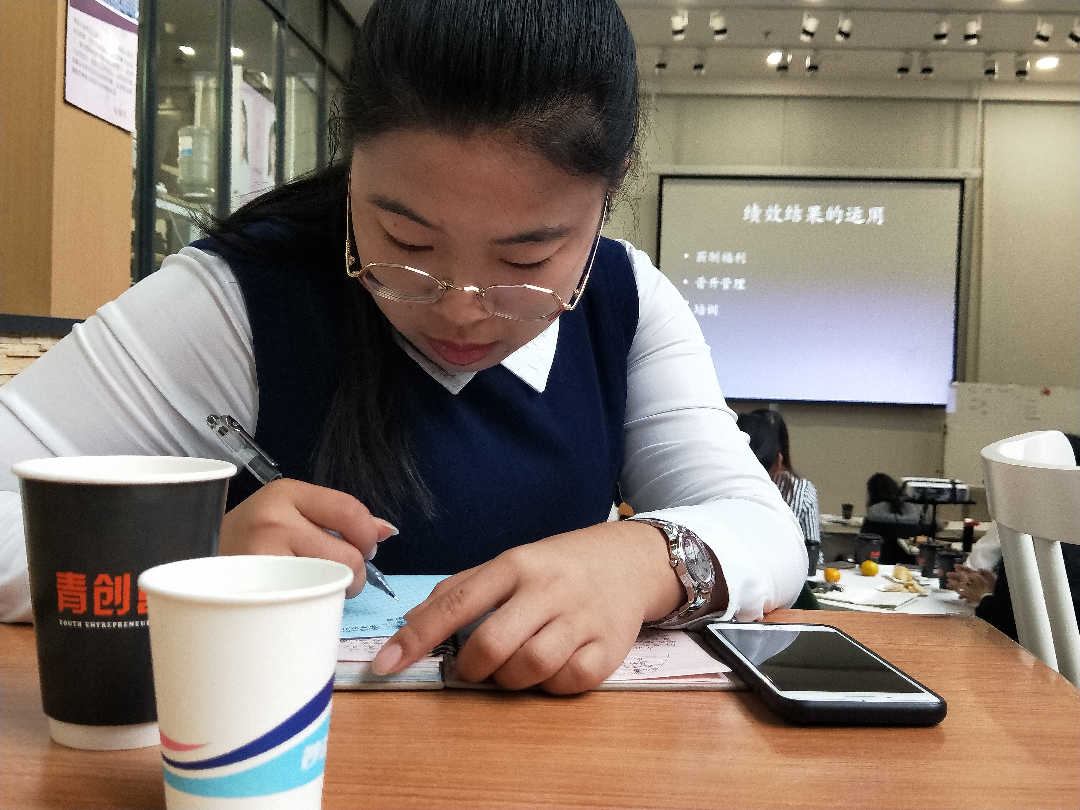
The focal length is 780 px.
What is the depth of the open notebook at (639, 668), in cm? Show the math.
Endpoints: (333, 686), (743, 686)
Physical size ≈ 26.7 cm
Size in the image = 743 − 333 = 410 px
Depth = focal length × physical size / size in the image = 780 × 26.7 / 410 = 50.8 cm
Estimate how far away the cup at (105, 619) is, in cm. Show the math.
Endpoints: (124, 456), (124, 749)
Physical size ≈ 13.3 cm
Size in the image = 749 − 456 = 293 px
Depth = focal length × physical size / size in the image = 780 × 13.3 / 293 = 35.4 cm
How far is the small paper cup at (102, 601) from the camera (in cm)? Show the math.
Endpoints: (121, 456), (121, 749)
Physical size ≈ 13.3 cm
Size in the image = 749 − 456 = 293 px
Depth = focal length × physical size / size in the image = 780 × 13.3 / 293 = 35.4 cm
